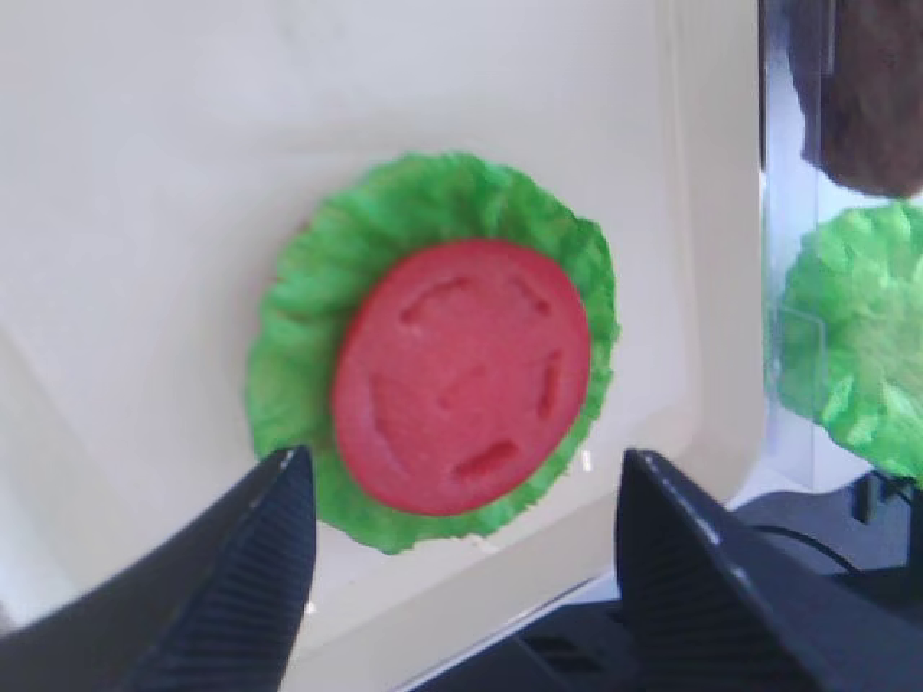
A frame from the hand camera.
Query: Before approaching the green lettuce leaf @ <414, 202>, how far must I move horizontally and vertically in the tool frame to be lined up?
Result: Left 1.3 centimetres and up 3.0 centimetres.
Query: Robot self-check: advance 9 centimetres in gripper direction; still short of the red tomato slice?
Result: No.
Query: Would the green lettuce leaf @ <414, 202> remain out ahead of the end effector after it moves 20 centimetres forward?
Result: No.
